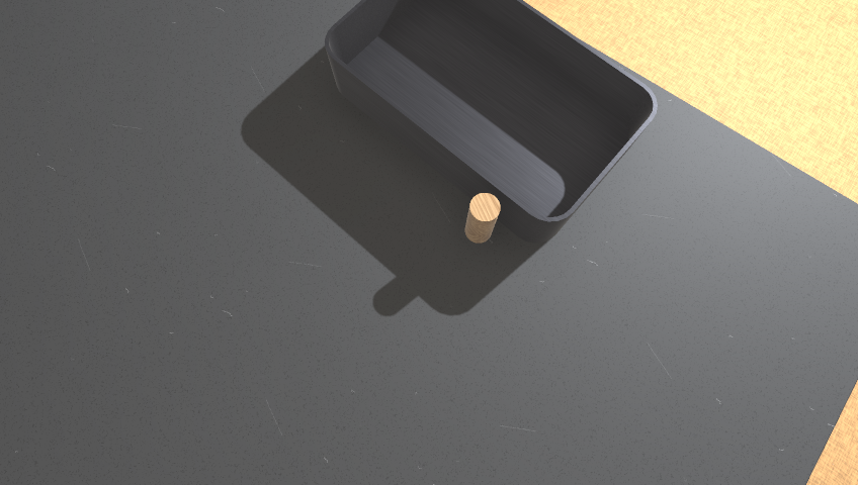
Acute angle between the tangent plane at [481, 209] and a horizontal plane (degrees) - 0 degrees
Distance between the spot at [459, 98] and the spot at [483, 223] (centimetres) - 16.0 cm
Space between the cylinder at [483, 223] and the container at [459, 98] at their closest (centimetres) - 0.7 cm
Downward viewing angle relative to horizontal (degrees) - 73 degrees
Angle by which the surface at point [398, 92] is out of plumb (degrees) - 90 degrees
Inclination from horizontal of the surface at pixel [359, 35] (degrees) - 90 degrees
